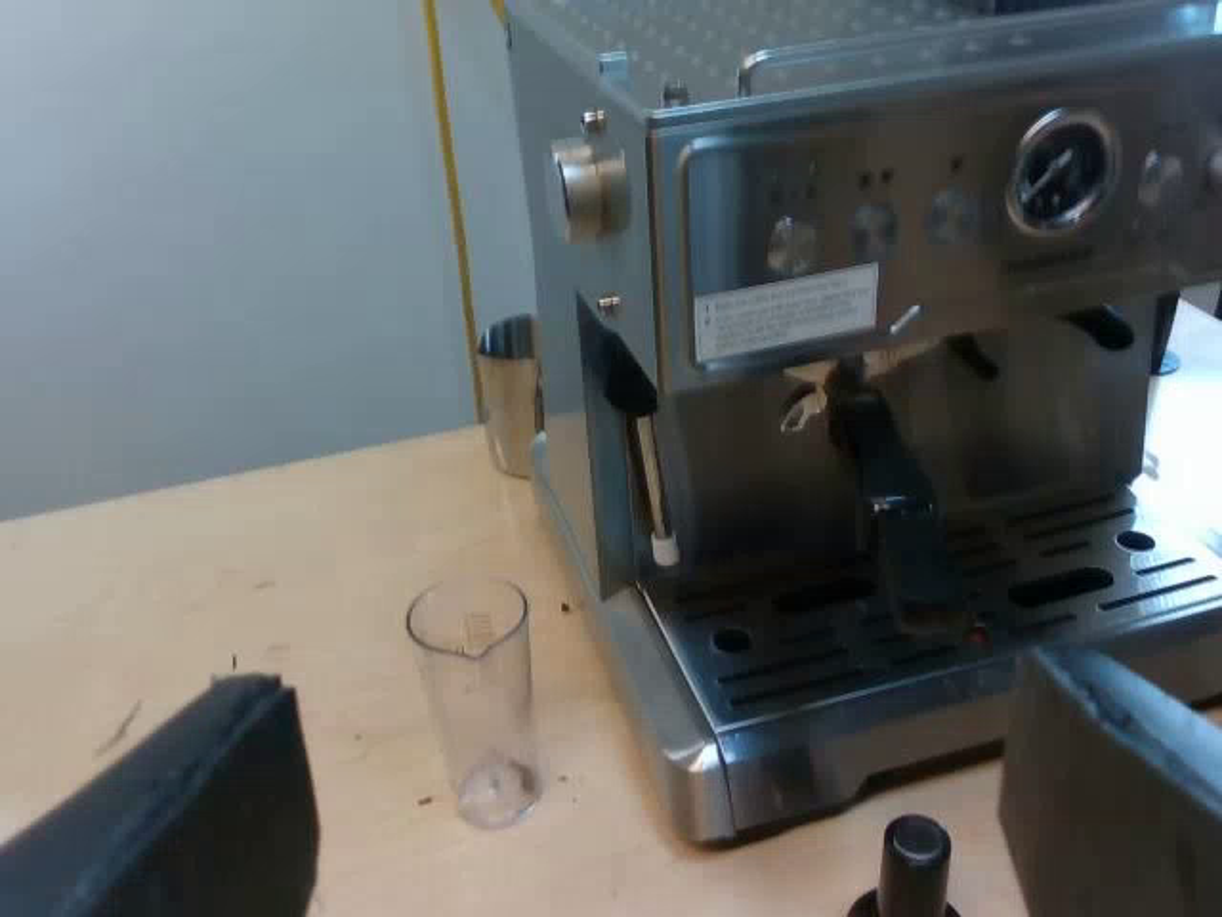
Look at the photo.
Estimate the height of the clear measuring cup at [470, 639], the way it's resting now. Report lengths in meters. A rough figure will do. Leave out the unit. 0.11
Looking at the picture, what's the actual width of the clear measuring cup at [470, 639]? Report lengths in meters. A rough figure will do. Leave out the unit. 0.04
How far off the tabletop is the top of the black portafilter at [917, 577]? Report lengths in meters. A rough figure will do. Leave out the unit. 0.20
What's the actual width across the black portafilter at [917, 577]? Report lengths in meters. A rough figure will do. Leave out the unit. 0.03
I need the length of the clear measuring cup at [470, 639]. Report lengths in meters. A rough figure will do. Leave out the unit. 0.12
